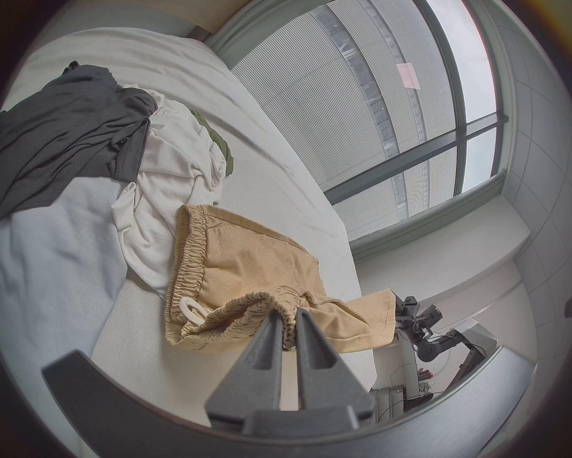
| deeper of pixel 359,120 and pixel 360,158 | Pixel 360,158 |
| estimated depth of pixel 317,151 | 118.2 centimeters |
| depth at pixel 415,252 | 159.1 centimeters |
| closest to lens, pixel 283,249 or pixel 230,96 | Pixel 283,249 |
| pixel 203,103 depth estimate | 31.2 centimeters |
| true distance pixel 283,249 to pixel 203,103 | 44.3 centimeters |
